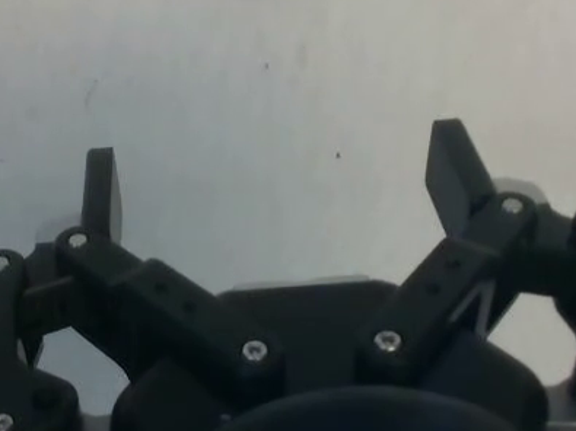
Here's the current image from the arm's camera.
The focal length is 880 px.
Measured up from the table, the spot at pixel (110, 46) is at 0.0 cm.
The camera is 40.1 cm above the table.
